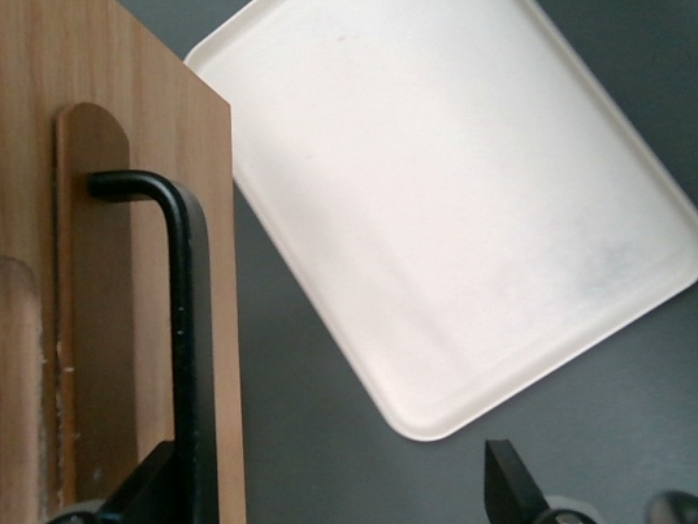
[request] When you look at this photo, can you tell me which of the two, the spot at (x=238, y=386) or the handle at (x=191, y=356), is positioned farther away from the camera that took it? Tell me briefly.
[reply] That's the spot at (x=238, y=386).
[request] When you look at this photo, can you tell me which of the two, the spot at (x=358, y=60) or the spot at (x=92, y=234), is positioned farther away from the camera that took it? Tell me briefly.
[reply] That's the spot at (x=358, y=60).
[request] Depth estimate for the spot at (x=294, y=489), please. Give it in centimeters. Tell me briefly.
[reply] 41.2 centimetres from the camera.
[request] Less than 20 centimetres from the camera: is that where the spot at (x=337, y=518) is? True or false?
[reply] False.
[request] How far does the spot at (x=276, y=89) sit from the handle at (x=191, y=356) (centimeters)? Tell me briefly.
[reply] That's roughly 34.4 centimetres.
